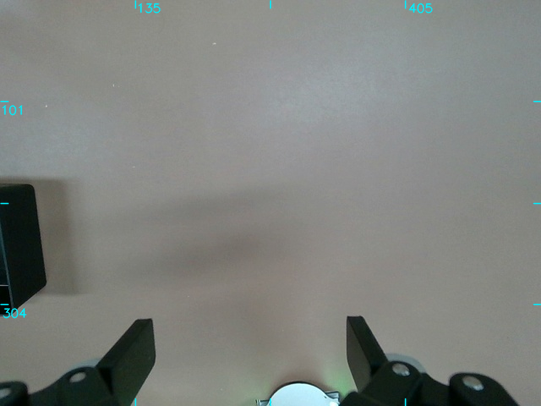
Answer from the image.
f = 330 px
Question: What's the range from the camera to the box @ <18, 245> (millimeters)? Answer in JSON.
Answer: {"result_mm": 607}

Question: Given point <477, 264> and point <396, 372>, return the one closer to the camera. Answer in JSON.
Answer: {"result": "point <396, 372>"}

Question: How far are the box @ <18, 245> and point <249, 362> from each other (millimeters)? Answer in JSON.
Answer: {"result_mm": 520}

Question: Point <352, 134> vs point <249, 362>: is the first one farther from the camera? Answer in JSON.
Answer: {"result": false}

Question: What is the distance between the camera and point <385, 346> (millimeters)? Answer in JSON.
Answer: {"result_mm": 705}

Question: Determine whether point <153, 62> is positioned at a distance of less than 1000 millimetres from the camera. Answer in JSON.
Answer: {"result": true}

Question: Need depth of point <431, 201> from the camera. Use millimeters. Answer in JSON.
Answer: {"result_mm": 638}

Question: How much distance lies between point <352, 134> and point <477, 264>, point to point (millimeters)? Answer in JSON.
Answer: {"result_mm": 370}

